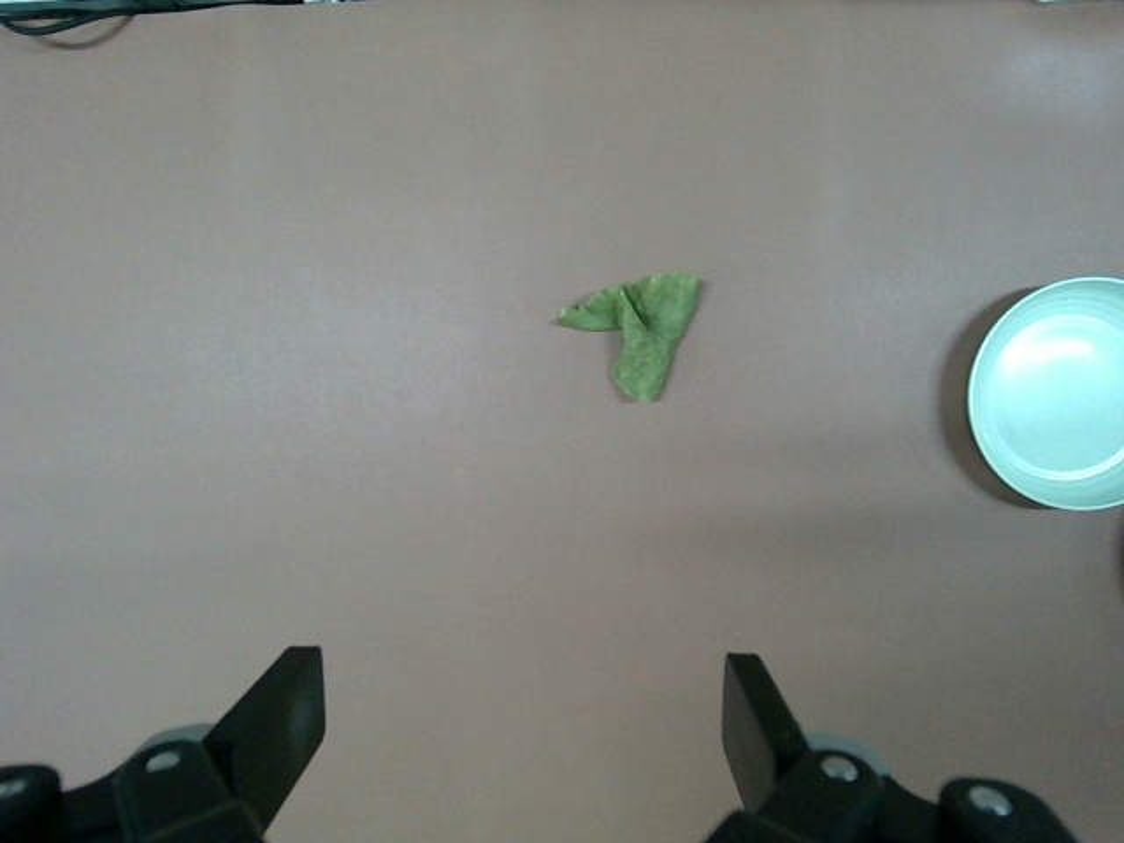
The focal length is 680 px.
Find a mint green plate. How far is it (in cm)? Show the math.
Position in the image: (1047, 373)
Edge pixels: (1045, 287), (1045, 503)
Size in the image = 503 - 287 = 216 px
Physical size: about 18.5 cm
Distance = focal length * physical size / size in the image = 680 * 18.5 / 216 = 58.2 cm
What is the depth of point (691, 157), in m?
0.598
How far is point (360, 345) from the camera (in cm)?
61.6
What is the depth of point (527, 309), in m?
0.610
